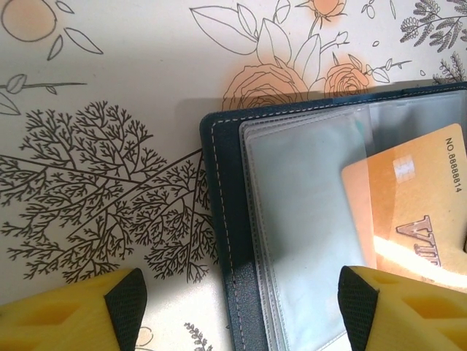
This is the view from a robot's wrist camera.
Suppose a tracker confused the two and placed the orange credit card seen at (406, 191) at the leaf seen at (217, 21)'s location. In the image, is its error toward the left or right?
A. right B. left
Answer:
B
If the orange credit card seen at (406, 191) were moved to the other side of the leaf seen at (217, 21), which way would it travel in the picture, right or left?
A. right B. left
Answer:
B
